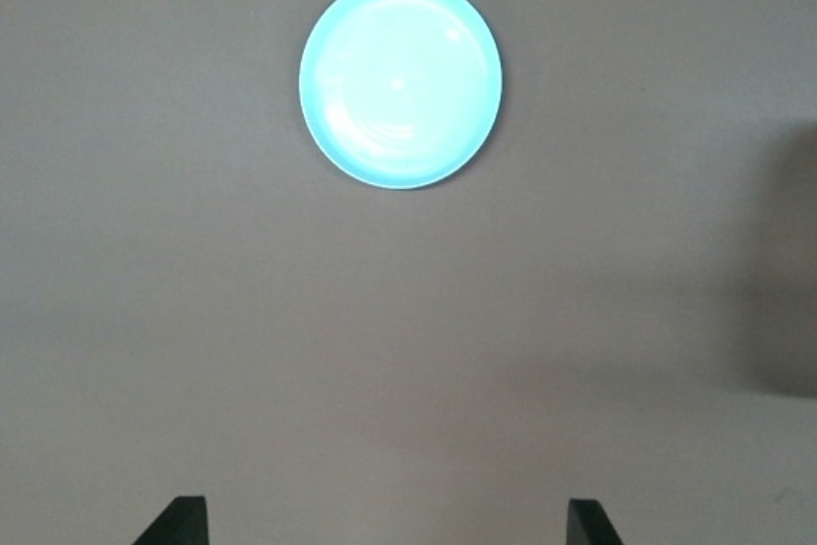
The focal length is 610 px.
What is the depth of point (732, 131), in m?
0.549
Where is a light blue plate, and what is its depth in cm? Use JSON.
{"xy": [400, 60], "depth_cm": 55.8}
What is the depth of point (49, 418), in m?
0.665
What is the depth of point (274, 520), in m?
0.663
